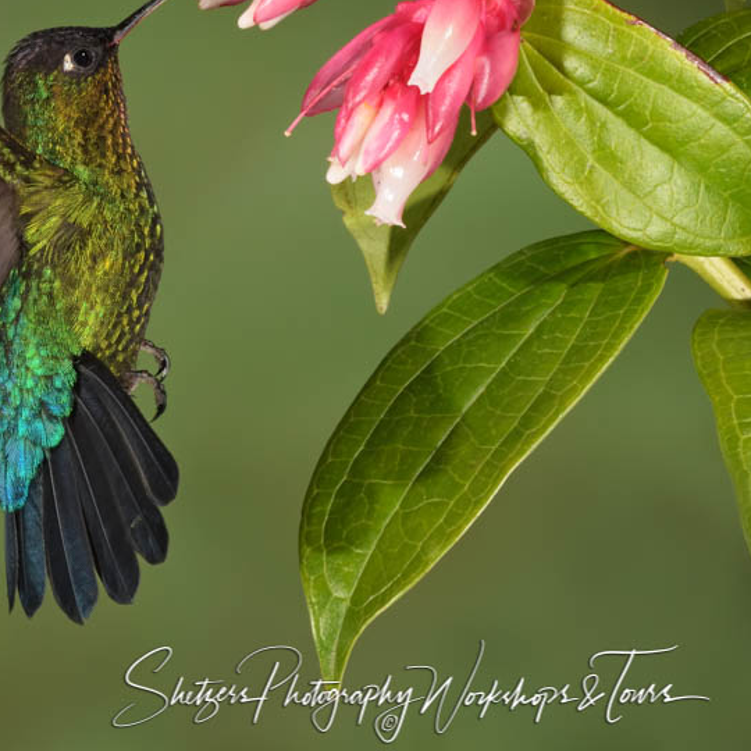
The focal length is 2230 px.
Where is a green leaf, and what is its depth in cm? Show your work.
Location: (458, 419)
Edges: (308, 607), (612, 239)
Size in pixels = sqrt((612 - 308)**2 + (607 - 239)**2) = 477 px
Actual size ~ 7.7 cm
Distance = focal length * actual size / size in pixels = 2230 * 7.7 / 477 = 36.0 cm
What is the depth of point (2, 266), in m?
0.356
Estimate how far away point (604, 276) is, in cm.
36.8
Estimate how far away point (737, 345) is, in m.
0.350
